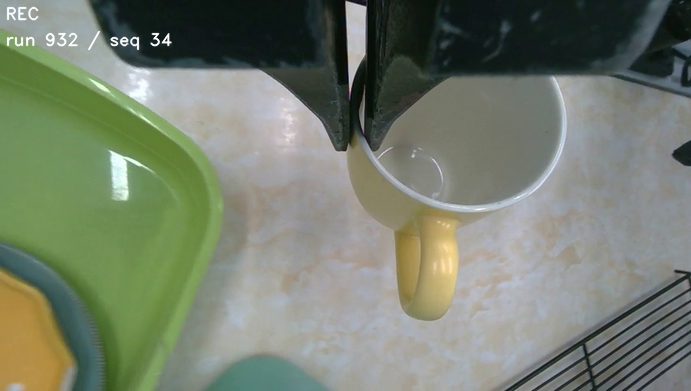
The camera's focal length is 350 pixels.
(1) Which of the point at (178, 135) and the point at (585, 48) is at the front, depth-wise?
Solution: the point at (585, 48)
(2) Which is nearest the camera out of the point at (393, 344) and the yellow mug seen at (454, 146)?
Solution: the yellow mug seen at (454, 146)
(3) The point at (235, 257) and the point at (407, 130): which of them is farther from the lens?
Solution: the point at (235, 257)
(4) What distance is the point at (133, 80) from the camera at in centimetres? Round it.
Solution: roughly 28 cm
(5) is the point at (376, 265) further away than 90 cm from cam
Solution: nope
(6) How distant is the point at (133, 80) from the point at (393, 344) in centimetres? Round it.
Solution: roughly 34 cm
